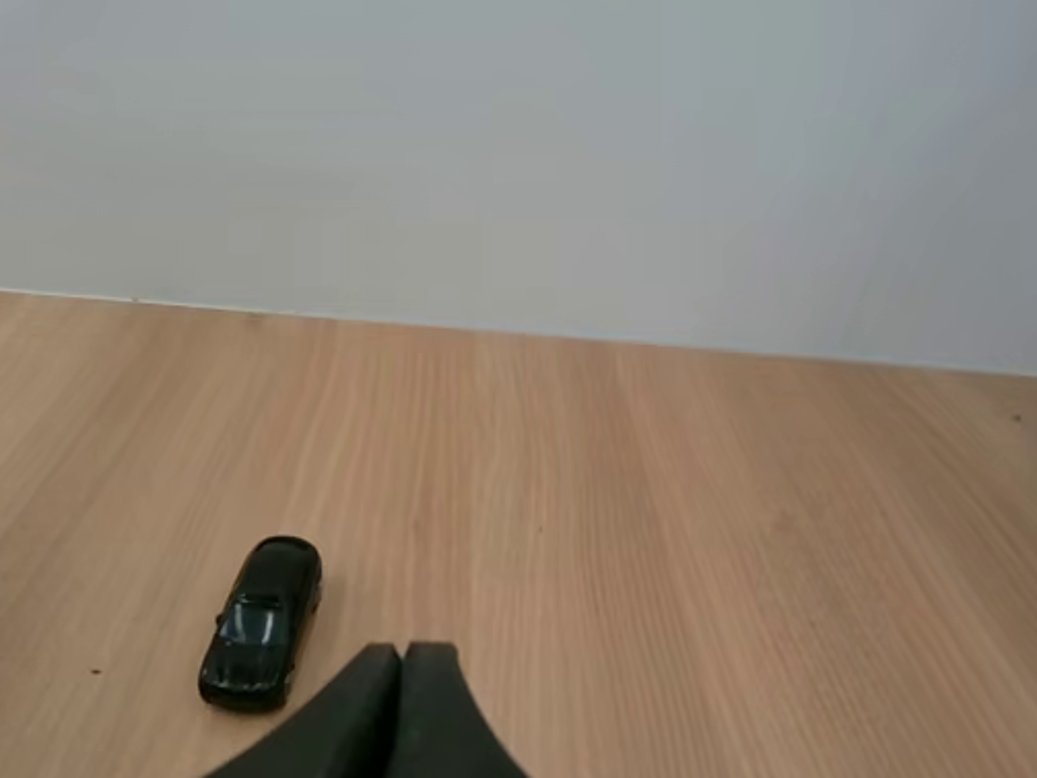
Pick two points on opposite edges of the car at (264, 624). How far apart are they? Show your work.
Physical size ≈ 2.7 cm
Edge pixels: (223, 610), (301, 637)
Size in pixels = √((301 - 223)² + (637 - 610)²) = 83 px
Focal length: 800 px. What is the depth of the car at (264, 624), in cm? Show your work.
Depth = focal length × physical size / size in pixels = 800 × 2.7 / 83 = 26.0 cm
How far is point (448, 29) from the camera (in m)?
0.385
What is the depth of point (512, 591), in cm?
30.9
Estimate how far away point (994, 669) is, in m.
0.302
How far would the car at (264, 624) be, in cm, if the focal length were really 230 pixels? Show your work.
Depth = focal length × physical size / size in pixels = 230 × 2.7 / 83 = 7.5 cm
